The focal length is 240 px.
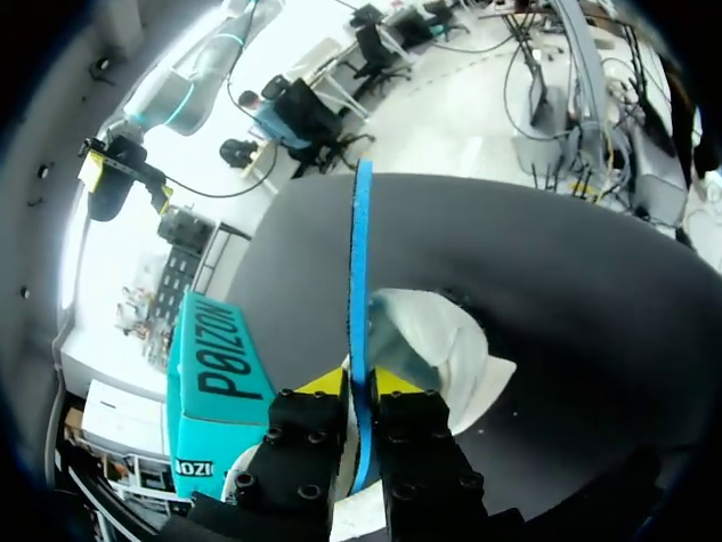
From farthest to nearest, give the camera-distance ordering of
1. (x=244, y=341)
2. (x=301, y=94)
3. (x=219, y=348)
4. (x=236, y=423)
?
1. (x=301, y=94)
2. (x=244, y=341)
3. (x=219, y=348)
4. (x=236, y=423)

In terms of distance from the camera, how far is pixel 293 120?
5.325ft

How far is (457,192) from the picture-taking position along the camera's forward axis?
9.81 inches

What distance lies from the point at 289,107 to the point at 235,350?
1.865 meters

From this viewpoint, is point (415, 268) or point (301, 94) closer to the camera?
point (415, 268)

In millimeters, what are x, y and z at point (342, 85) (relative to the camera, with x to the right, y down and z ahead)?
(-247, -2536, 2562)

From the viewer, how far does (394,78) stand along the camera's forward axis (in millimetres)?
2438

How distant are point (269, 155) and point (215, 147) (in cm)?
69.7

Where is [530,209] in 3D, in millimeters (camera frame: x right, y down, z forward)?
(159, -59, 180)

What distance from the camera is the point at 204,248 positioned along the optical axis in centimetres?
214.4

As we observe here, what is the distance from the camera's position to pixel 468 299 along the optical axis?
0.197m

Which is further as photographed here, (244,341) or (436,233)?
(244,341)

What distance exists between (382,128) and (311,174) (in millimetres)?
1046

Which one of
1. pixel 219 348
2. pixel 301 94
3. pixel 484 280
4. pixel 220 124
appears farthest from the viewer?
pixel 220 124

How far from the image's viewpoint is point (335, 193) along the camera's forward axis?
448 mm

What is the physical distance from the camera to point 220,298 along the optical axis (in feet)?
8.994

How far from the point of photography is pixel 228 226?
7.893 feet

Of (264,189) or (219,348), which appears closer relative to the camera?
(219,348)

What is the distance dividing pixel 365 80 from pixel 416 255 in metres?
3.619

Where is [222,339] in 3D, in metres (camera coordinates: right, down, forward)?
(-0.267, 0.131, 0.398)

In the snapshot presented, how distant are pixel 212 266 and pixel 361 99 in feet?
9.839

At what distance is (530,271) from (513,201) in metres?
0.076

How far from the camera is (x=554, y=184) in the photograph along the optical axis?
67.9 cm
